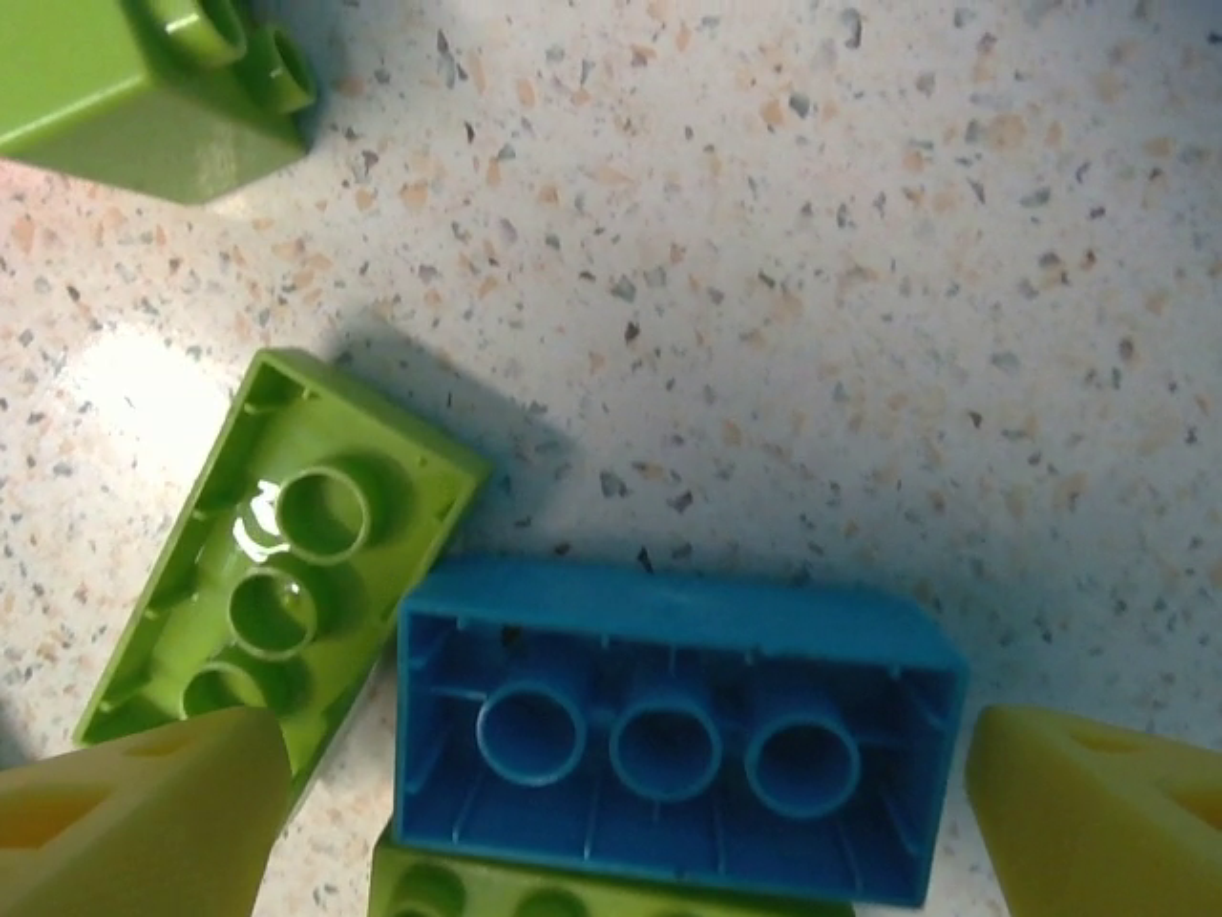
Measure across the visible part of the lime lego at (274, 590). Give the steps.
Actual span ≈ 3.1 cm
Edges: (168, 538), (385, 646)
Span in pixels = √((385 − 168)² + (646 − 538)²) = 242 px
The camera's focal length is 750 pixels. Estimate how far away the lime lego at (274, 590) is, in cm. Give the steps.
Depth = focal length × actual span / span in pixels = 750 × 3.1 / 242 = 9.6 cm
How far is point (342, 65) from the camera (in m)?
0.097
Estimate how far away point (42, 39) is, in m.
0.069
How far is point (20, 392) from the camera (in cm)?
10.9
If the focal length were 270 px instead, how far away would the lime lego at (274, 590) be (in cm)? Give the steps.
Depth = focal length × actual span / span in pixels = 270 × 3.1 / 242 = 3.5 cm
